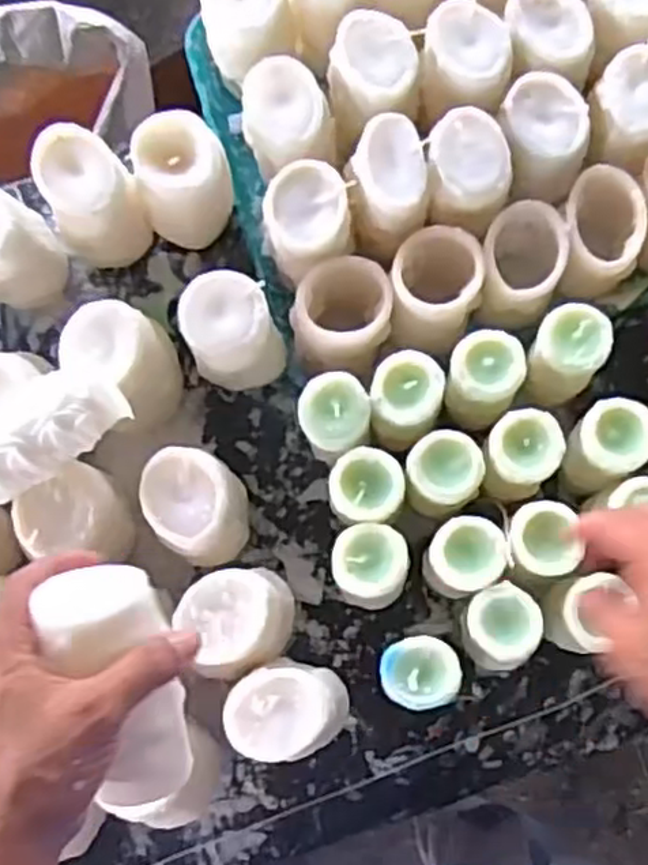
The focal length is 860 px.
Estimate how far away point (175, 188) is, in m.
0.61
